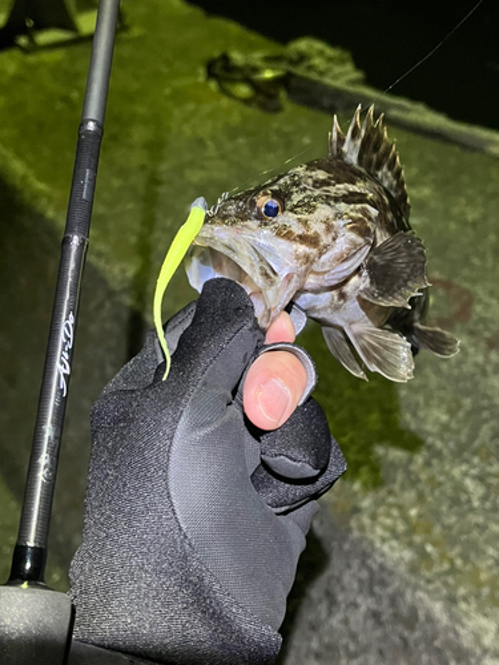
How much distance separates the camera from the chartreuse soft plastic lure at x=173, y=265?
0.234 m, roughly.
What distance separates the spot at pixel x=129, y=492 from the camera?
It's roughly 0.250 m from the lens.
Give me the range from the camera to the spot at pixel x=238, y=278.
About 0.277 m from the camera.
Depth of the spot at pixel x=214, y=281 from the viewer?
Depth: 0.271 m.
What's the 3D distance the spot at pixel x=378, y=277 to the chartreuse soft plastic lure at x=173, y=265?
Somewhere around 0.085 m.
